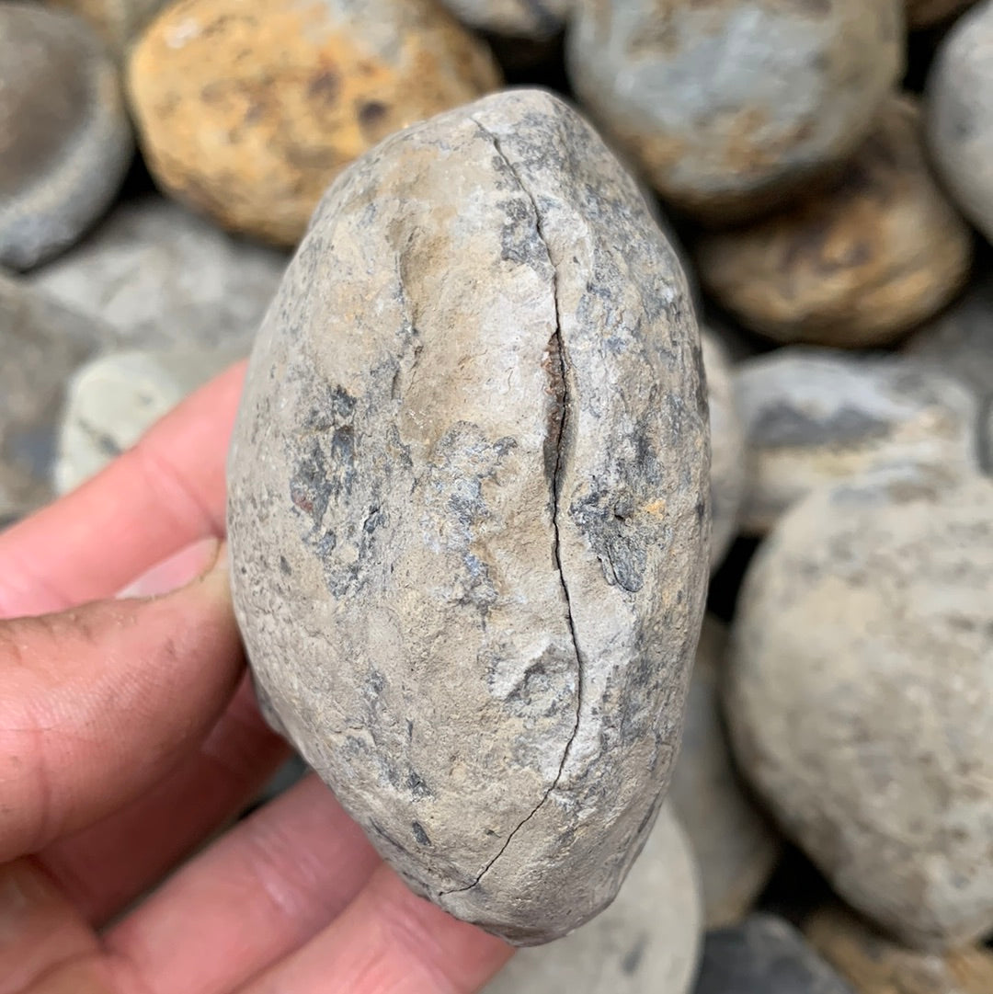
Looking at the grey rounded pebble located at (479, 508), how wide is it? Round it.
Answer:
Close to 5 cm.
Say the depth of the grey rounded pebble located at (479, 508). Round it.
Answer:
Depth: 16 cm.
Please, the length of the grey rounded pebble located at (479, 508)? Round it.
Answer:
9 cm end to end.
